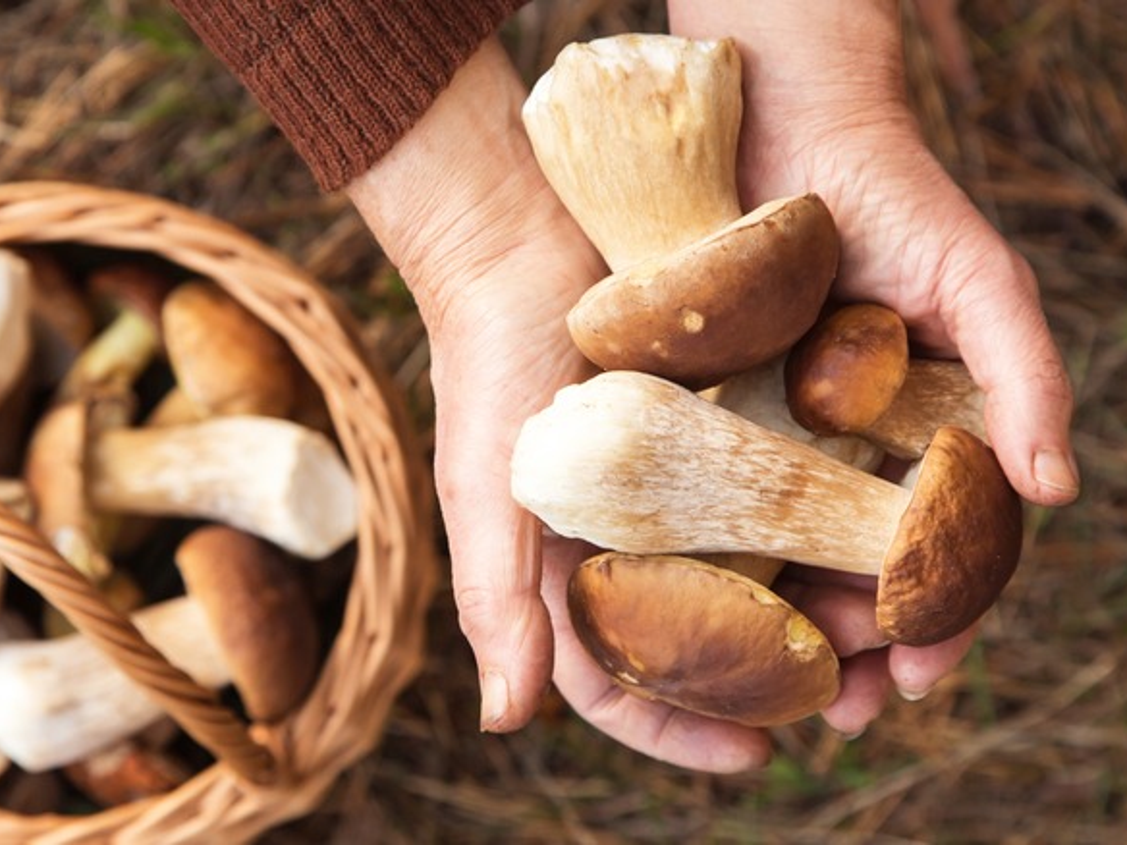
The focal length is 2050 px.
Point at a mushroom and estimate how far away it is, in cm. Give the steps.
Location: (770, 500)
Edge pixels: (520, 438), (1017, 558)
Span in the image = √((1017 - 520)² + (558 - 438)²) = 511 px
Physical span ≈ 15.1 cm
Distance from the camera = focal length · physical span / span in the image = 2050 · 15.1 / 511 = 60.6 cm
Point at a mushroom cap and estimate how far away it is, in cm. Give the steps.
Location: (701, 639)
Edge pixels: (570, 587), (836, 691)
Span in the image = √((836 - 570)² + (691 - 587)²) = 286 px
Physical span ≈ 8.4 cm
Distance from the camera = focal length · physical span / span in the image = 2050 · 8.4 / 286 = 60.2 cm
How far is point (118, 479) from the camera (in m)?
0.811
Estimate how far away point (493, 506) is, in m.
0.639
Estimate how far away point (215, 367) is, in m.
0.791
